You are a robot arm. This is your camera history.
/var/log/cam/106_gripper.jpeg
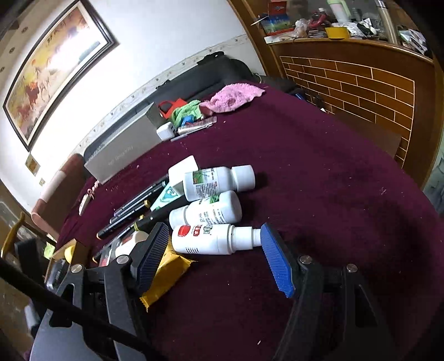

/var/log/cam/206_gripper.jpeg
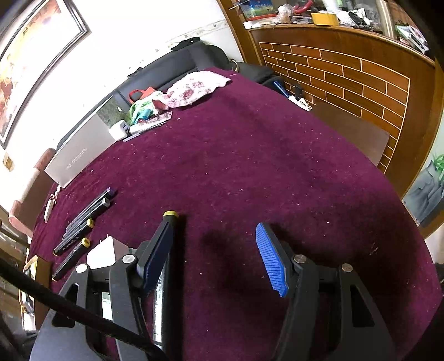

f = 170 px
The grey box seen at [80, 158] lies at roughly 14 in from the camera.
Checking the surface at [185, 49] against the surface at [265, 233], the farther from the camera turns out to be the surface at [185, 49].
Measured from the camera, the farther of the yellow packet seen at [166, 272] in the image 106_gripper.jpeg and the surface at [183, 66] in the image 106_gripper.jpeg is the surface at [183, 66] in the image 106_gripper.jpeg.
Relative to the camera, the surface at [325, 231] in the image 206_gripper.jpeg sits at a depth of 4 in.
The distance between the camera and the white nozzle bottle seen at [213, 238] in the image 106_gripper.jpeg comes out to 6 in.
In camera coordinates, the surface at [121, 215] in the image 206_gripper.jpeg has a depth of 8 in.
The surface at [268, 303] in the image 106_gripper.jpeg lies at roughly 4 in from the camera.
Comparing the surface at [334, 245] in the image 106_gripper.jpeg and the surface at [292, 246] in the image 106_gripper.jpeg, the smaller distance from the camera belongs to the surface at [292, 246] in the image 106_gripper.jpeg.
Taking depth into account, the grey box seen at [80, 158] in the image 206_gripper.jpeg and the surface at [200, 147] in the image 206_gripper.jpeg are 15 in apart.
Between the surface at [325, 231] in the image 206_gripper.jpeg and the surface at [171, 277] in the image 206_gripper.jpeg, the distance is 5 in.
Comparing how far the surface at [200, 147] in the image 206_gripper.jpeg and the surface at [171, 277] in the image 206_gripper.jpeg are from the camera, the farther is the surface at [200, 147] in the image 206_gripper.jpeg.
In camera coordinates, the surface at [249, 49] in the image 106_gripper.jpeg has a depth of 51 in.
